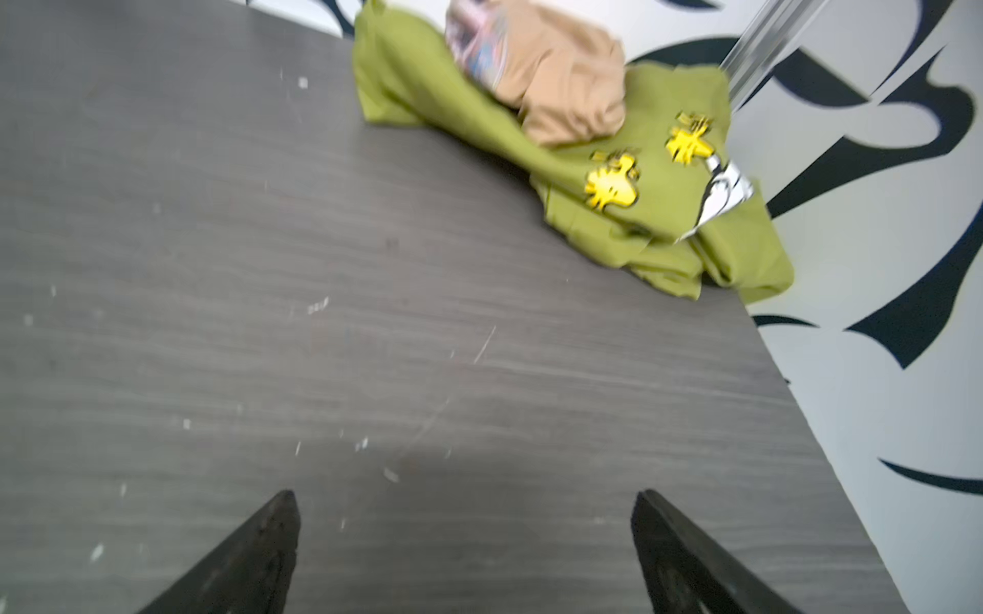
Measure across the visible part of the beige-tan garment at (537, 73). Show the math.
Physical span ≈ 10.4 cm
Edge pixels: (465, 73), (624, 73)
Span in the image = 624 - 465 = 159 px
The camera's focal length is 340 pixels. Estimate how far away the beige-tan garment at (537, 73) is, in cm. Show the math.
Distance from the camera = focal length * physical span / span in the image = 340 * 10.4 / 159 = 22.2 cm
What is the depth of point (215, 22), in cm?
30.2
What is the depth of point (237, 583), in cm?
6.8
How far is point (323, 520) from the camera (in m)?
0.134
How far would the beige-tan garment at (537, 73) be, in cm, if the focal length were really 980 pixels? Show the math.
Distance from the camera = focal length * physical span / span in the image = 980 * 10.4 / 159 = 64.1 cm
